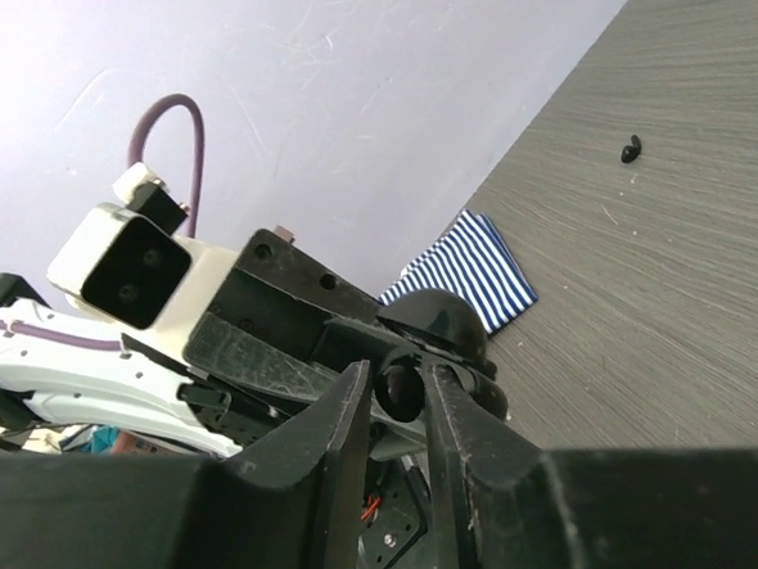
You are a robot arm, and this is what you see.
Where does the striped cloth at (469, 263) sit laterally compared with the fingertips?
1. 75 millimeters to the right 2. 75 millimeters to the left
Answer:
1
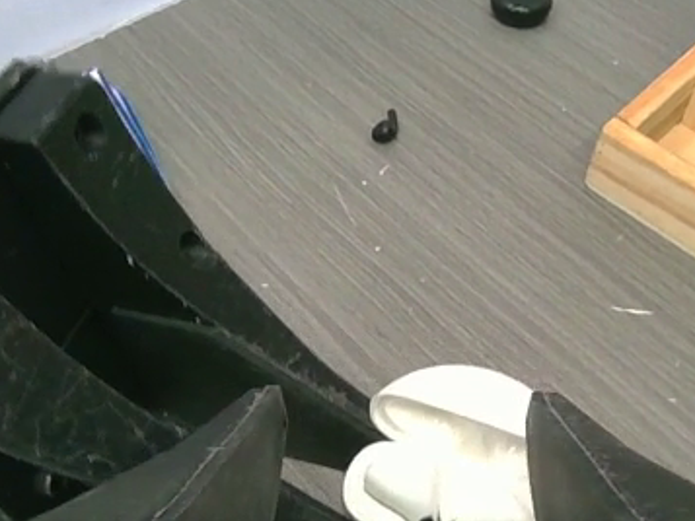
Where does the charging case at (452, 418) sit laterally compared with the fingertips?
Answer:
10 millimeters to the right
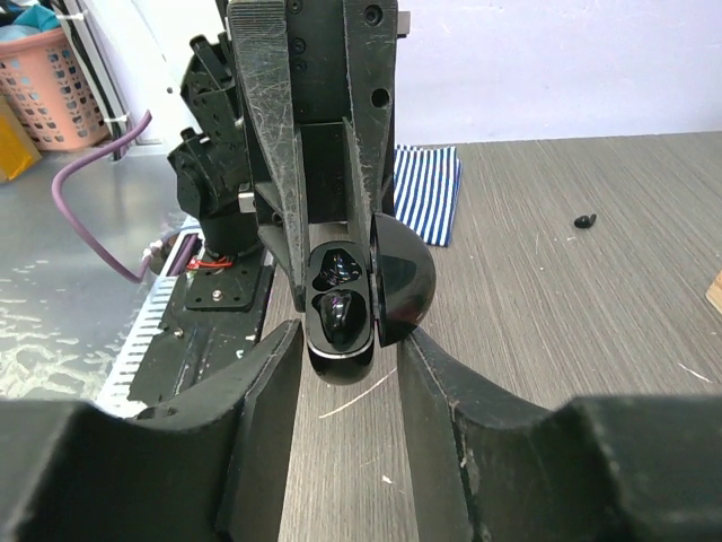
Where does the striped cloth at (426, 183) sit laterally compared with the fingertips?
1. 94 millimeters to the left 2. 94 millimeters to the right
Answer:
2
